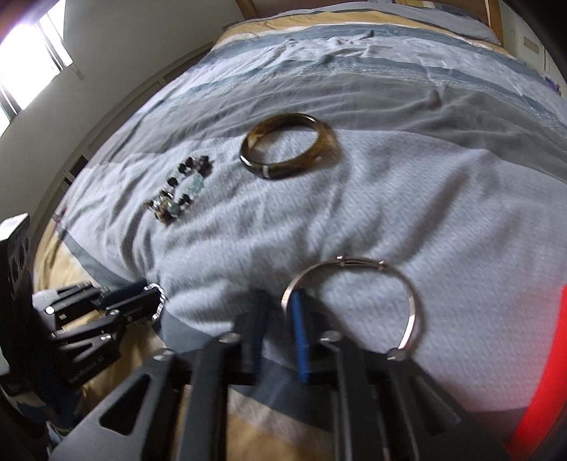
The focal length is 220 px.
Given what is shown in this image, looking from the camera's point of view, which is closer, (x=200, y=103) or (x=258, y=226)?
(x=258, y=226)

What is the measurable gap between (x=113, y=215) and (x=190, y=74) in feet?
2.497

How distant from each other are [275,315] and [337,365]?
1.98 inches

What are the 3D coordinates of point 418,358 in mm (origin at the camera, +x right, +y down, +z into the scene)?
(64, 55, 75)

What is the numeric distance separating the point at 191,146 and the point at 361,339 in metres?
0.256

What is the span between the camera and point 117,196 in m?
0.247

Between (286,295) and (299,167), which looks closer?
(286,295)

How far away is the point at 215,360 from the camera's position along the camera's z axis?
64mm

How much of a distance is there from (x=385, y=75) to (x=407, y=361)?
316 mm

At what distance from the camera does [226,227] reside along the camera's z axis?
146 millimetres

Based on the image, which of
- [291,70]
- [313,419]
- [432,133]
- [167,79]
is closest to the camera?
[313,419]

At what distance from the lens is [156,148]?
27.9cm

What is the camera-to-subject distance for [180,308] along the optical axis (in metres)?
0.124

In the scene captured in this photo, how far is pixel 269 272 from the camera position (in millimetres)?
120

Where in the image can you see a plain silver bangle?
(411, 304)

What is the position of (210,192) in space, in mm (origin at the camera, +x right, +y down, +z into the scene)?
(-58, -38, 169)

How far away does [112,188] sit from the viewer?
277 mm

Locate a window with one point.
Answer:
(28, 53)

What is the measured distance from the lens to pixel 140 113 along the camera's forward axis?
551 mm
